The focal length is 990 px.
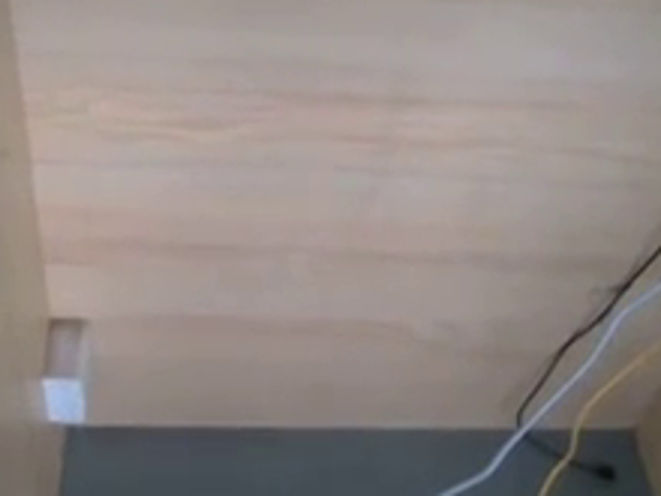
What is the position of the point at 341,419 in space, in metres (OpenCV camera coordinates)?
(0.015, 0.220, 1.278)

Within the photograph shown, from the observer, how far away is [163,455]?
1.235 meters

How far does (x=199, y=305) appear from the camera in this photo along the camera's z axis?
110.2cm

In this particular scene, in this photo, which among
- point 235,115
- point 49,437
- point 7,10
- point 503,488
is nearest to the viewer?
point 7,10

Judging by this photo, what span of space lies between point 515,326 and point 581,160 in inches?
9.74

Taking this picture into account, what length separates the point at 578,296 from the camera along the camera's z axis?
114.1 centimetres

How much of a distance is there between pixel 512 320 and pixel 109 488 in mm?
519

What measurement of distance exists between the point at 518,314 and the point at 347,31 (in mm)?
437

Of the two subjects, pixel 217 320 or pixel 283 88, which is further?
pixel 217 320

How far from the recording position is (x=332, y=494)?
4.027 feet

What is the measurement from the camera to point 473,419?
130.1 cm

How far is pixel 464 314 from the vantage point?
115.2 cm

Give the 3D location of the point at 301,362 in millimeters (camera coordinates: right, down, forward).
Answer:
(-33, 137, 1189)

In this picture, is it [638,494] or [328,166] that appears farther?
[638,494]

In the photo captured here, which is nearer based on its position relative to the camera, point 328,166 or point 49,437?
point 328,166

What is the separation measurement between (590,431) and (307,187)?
57.8cm

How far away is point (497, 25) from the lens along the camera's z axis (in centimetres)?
88.4

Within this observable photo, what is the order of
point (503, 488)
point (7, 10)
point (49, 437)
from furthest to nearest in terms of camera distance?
point (503, 488) → point (49, 437) → point (7, 10)

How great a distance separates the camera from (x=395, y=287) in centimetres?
110.8

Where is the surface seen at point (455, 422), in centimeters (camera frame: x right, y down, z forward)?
(16.2, 22.7, 130.3)

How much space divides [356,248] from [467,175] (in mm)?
141

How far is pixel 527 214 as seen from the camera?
104.7cm

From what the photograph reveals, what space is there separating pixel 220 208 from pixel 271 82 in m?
0.158
